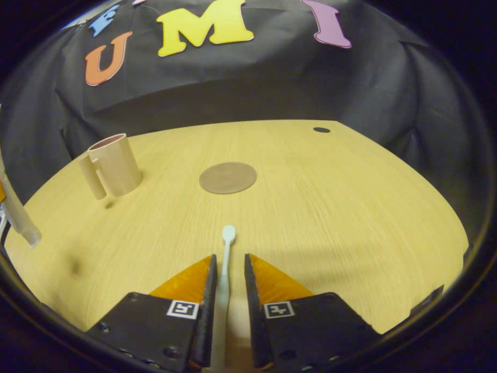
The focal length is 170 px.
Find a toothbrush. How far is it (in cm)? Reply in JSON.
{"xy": [228, 231], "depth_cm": 16.2}
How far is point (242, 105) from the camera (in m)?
0.53
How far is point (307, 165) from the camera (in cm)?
27.4
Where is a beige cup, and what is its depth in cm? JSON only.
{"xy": [108, 165], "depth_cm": 20.0}
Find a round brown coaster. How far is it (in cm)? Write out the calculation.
Pixel: (228, 177)
Opposite edges: (199, 177), (256, 177)
Span in the image = 256 − 199 = 57 px
Physical span ≈ 8.7 cm
Depth = focal length × physical span / span in the image = 170 × 8.7 / 57 = 25.9 cm
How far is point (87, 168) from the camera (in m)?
0.16
